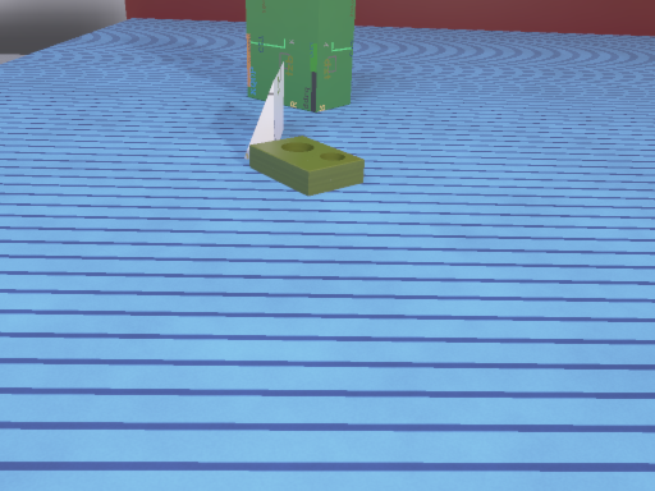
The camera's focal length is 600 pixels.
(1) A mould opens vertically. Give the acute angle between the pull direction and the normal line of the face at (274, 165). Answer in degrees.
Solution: 89
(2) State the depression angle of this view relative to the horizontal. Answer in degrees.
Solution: 25
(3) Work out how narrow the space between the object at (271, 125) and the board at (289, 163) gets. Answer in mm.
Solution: 5
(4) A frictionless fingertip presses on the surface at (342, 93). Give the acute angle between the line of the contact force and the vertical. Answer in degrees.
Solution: 90
